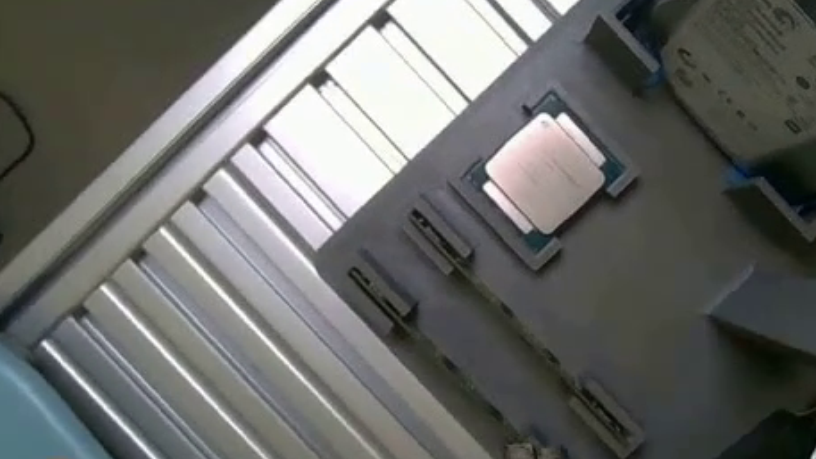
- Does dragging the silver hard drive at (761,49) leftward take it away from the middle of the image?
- No.
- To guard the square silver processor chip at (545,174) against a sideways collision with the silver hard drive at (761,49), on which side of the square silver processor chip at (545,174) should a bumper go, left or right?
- Right.
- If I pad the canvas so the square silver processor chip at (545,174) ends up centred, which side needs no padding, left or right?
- Left.
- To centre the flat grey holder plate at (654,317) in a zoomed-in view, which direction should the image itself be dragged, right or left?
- Left.
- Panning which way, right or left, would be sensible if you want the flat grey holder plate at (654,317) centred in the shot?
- Right.
